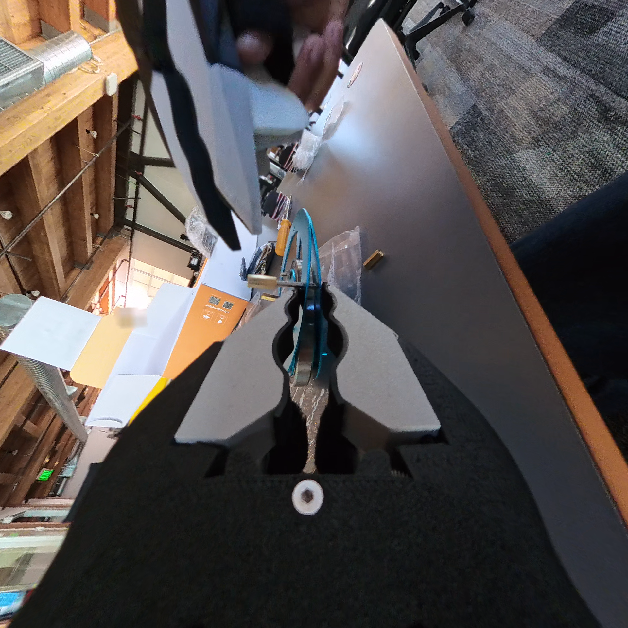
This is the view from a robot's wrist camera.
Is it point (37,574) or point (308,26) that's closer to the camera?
point (308,26)
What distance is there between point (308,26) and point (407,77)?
14.4 centimetres
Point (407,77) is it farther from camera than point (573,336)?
yep
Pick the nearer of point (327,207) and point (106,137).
point (327,207)
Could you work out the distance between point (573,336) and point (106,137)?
685.6 centimetres
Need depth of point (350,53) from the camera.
166.5 centimetres
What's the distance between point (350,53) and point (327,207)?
204.7 centimetres
